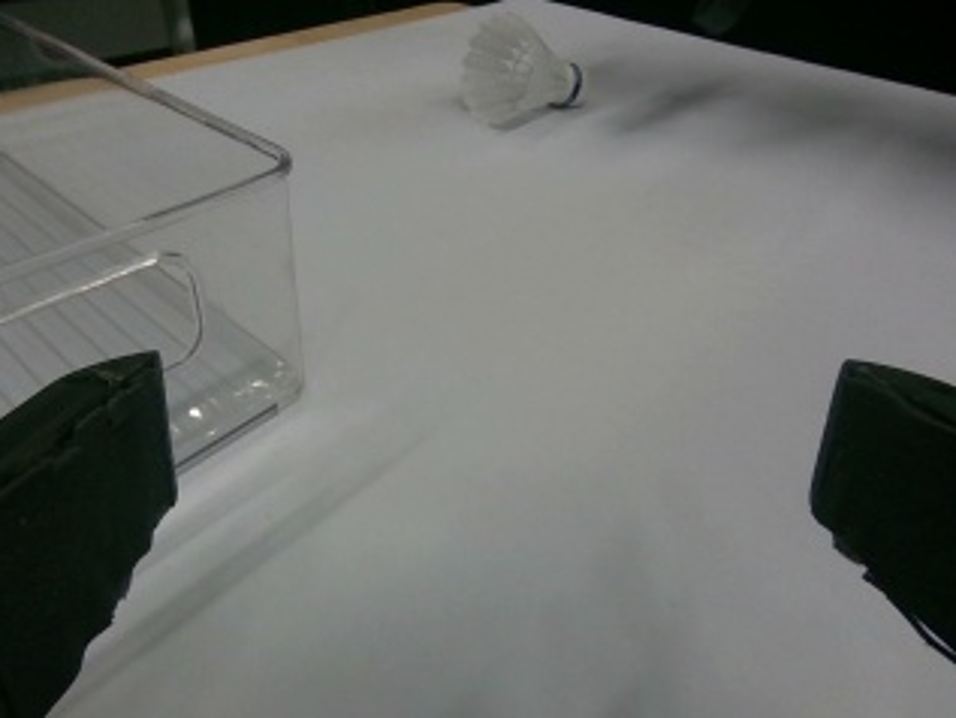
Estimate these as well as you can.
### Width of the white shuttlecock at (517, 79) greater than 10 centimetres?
No.

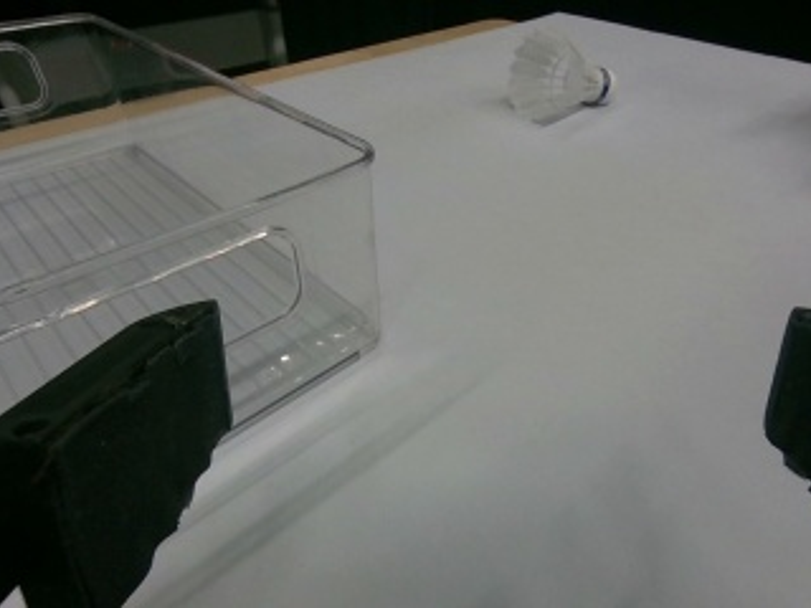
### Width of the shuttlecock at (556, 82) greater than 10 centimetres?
No.

